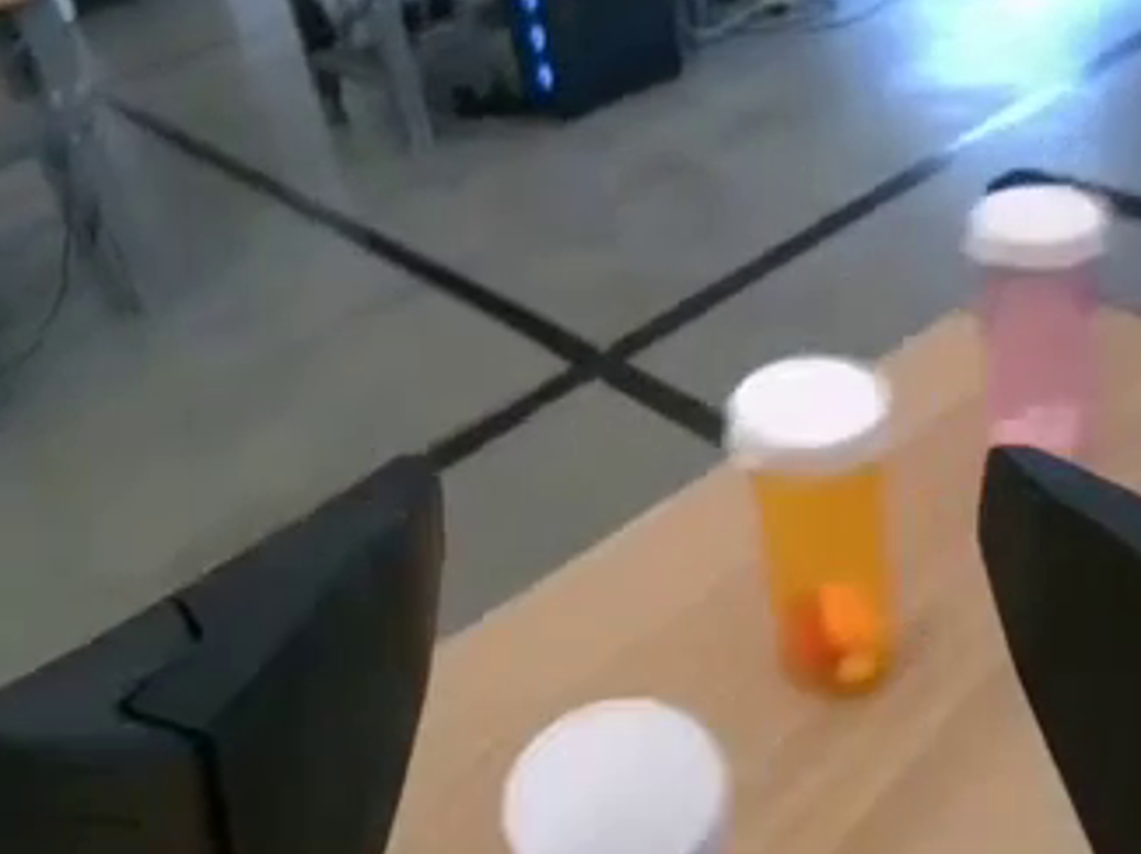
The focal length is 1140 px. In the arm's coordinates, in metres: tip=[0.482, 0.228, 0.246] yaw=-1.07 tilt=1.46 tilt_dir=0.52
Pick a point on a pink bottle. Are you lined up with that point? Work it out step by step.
Pink bottle: at (614, 803)
Where the gripper would land, going straight down: (748, 792)
Error right in the image ≈ -0.016 m
Error up in the image ≈ 0.001 m
Image right, in the arm's axes = (cos(yaw), sin(yaw)) = (cos(-1.07), sin(-1.07)) = (0.480, -0.877)
Image up, in the arm's axes = (-sin(yaw), cos(yaw)) = (0.877, 0.480)
Move = error right * image right + error up * image up = -0.016 * (0.480, -0.877) + 0.001 * (0.877, 0.480) = (-0.007, 0.015) m
Target = tip + move = (0.482, 0.228) + (-0.007, 0.015) = (0.475, 0.243) m
Length of the move = sqrt((-0.007)^2 + 0.015^2) = 0.017 m
Lined up (within 0.02 m)? 0.017 < 0.02, so yes
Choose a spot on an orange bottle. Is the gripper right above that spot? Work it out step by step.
Orange bottle: at (810, 523)
Where the gripper would land, going straight down: (748, 792)
Error right in the image ≈ 0.016 m
Error up in the image ≈ 0.068 m
Image right, in the arm's axes = (cos(yaw), sin(yaw)) = (cos(-1.07), sin(-1.07)) = (0.480, -0.877)
Image up, in the arm's axes = (-sin(yaw), cos(yaw)) = (0.877, 0.480)
Move = error right * image right + error up * image up = 0.016 * (0.480, -0.877) + 0.068 * (0.877, 0.480) = (0.067, 0.019) m
Target = tip + move = (0.482, 0.228) + (0.067, 0.019) = (0.549, 0.247) m
Length of the move = sqrt(0.067^2 + 0.019^2) = 0.070 m
Lined up (within 0.02 m)? 0.070 >= 0.02, so no
